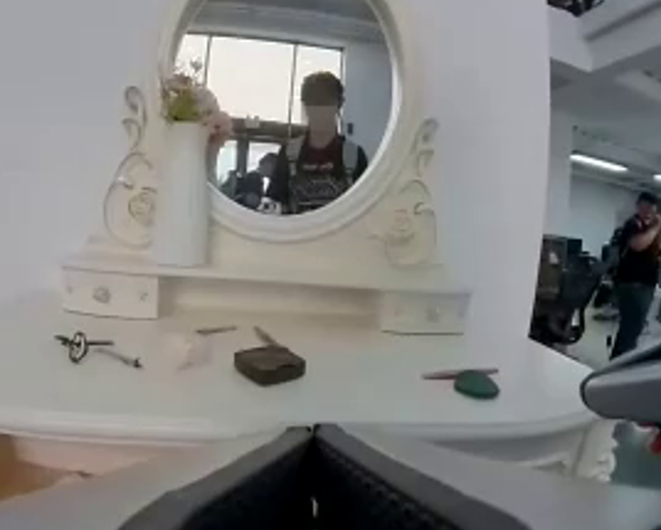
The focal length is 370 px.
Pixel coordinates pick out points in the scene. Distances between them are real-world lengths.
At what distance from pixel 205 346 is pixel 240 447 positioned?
373 mm

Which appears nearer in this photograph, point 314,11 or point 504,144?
point 314,11

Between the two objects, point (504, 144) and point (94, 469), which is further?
point (504, 144)

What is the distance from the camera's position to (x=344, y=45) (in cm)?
69.5

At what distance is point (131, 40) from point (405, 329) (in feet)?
2.449

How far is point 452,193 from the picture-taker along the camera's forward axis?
0.752m

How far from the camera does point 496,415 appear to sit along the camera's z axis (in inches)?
14.59

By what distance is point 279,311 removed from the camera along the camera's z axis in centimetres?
70.2

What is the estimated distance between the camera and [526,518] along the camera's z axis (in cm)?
6.1

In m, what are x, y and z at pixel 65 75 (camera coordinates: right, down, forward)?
(-0.519, -0.375, 0.584)

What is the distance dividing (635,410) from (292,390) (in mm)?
314

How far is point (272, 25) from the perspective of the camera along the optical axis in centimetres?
65.9

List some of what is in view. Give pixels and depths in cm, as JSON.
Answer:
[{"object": "compact", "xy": [270, 366], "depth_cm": 39.9}]

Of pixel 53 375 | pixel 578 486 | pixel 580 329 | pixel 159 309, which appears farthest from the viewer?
pixel 580 329

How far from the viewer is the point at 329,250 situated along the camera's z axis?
714mm

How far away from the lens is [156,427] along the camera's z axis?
11.77 inches

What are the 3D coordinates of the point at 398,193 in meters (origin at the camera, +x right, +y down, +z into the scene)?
(0.135, -0.142, 0.724)

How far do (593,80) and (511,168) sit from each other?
9.601ft
